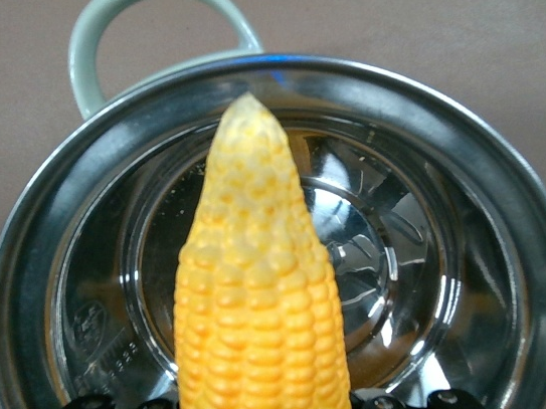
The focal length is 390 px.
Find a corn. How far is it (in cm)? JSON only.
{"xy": [263, 379], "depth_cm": 9.0}
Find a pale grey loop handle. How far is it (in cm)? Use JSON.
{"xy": [92, 21], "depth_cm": 13.1}
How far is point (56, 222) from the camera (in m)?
0.143
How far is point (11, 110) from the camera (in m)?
0.251
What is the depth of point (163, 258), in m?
0.232
